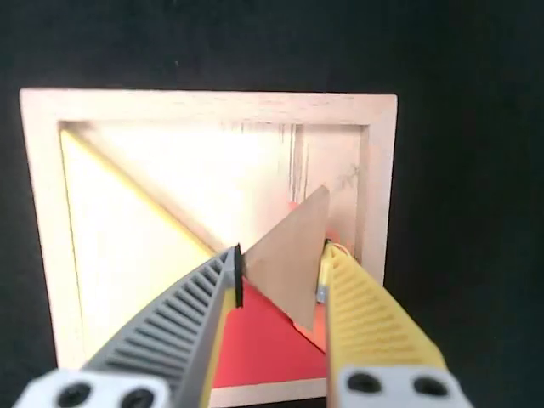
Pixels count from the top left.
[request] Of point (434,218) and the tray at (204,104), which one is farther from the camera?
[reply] point (434,218)
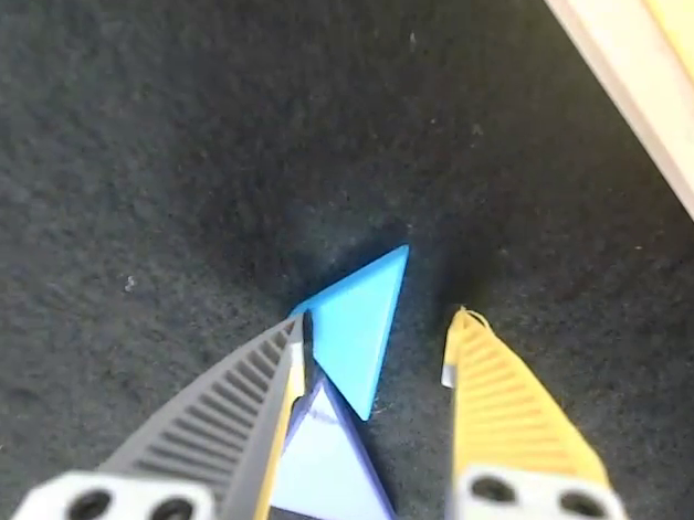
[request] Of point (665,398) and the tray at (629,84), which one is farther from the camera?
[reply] point (665,398)
